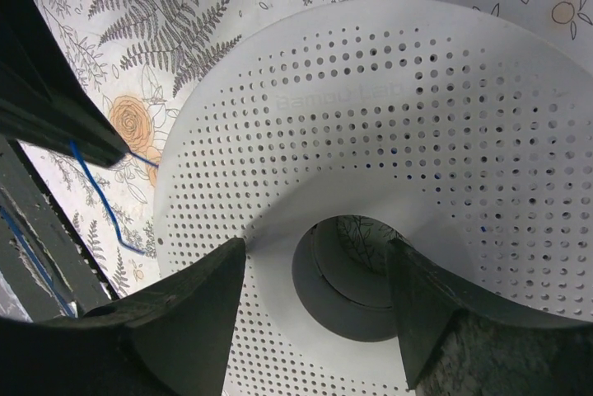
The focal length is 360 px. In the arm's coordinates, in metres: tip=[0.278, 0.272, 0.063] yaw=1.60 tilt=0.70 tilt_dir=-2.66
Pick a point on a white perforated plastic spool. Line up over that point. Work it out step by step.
White perforated plastic spool: pixel (394, 111)
Spot straight below the gripper: (319, 241)
Error right in the image ≈ 0.032 m
Error up in the image ≈ 0.054 m
Image right, in the arm's axes = (cos(yaw), sin(yaw)) = (cos(1.60), sin(1.60)) = (-0.029, 1.000)
Image up, in the arm's axes = (-sin(yaw), cos(yaw)) = (-1.000, -0.029)
Move = error right × image right + error up × image up = 0.032 × (-0.029, 1.000) + 0.054 × (-1.000, -0.029) = (-0.055, 0.030) m
New position = tip + move = (0.278, 0.272) + (-0.055, 0.030) = (0.223, 0.302) m
Distance to move = √((-0.055)² + 0.030²) = 0.063 m
Lined up before the move (within 0.02 m)? 0.063 ≥ 0.02, so no
